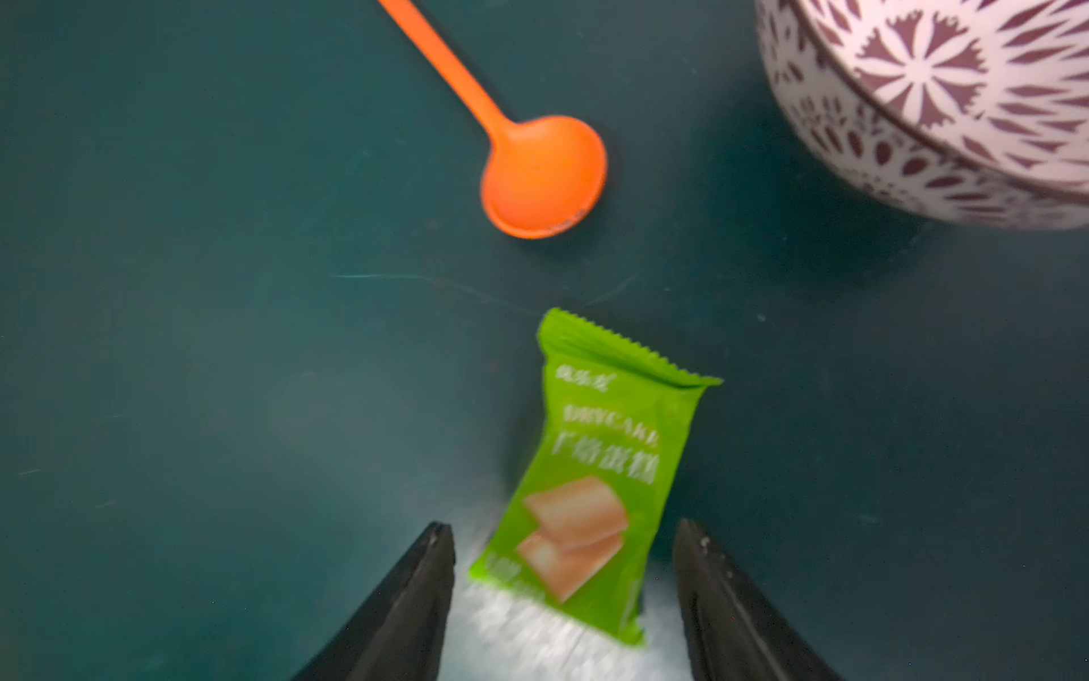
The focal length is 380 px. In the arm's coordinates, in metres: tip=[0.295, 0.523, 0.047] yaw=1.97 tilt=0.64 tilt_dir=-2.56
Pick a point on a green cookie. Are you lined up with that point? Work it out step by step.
Green cookie: pixel (595, 471)
Spot straight below the gripper: (555, 544)
Error right in the picture ≈ 0.011 m
Error up in the picture ≈ 0.017 m
Picture right, in the arm's axes = (cos(yaw), sin(yaw)) = (cos(1.97), sin(1.97)) = (-0.389, 0.921)
Picture up, in the arm's axes = (-sin(yaw), cos(yaw)) = (-0.921, -0.389)
Move = error right × picture right + error up × picture up = 0.011 × (-0.389, 0.921) + 0.017 × (-0.921, -0.389) = (-0.020, 0.004) m
New position = tip + move = (0.295, 0.523) + (-0.020, 0.004) = (0.275, 0.527) m
Length of the move = √((-0.020)² + 0.004²) = 0.02040 m
Lined up (within 0.02 m)? 0.02040 ≥ 0.02, so no
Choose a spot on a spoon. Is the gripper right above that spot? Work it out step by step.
Spoon: pixel (541, 177)
Spot straight below the gripper: (555, 544)
Error right in the picture ≈ -0.006 m
Error up in the picture ≈ 0.104 m
Picture right, in the arm's axes = (cos(yaw), sin(yaw)) = (cos(1.97), sin(1.97)) = (-0.389, 0.921)
Picture up, in the arm's axes = (-sin(yaw), cos(yaw)) = (-0.921, -0.389)
Move = error right × picture right + error up × picture up = -0.006 × (-0.389, 0.921) + 0.104 × (-0.921, -0.389) = (-0.093, -0.046) m
New position = tip + move = (0.295, 0.523) + (-0.093, -0.046) = (0.202, 0.477) m
Length of the move = √((-0.093)² + (-0.046)²) = 0.104 m
Lined up (within 0.02 m)? 0.104 ≥ 0.02, so no
